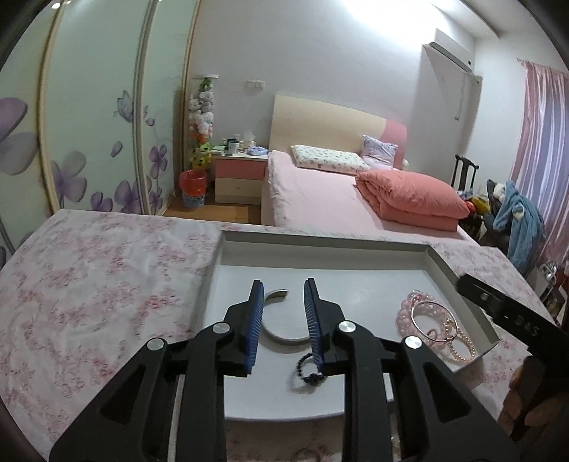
point [441, 198]-point [210, 182] closer to camera ... point [441, 198]
depth difference (point [460, 139] farther than point [470, 259]) ... 172.6cm
range to point [187, 98] ... 162.6cm
dist point [460, 139] to point [187, 98] ... 335.7cm
depth of point [278, 209] ... 110.6cm
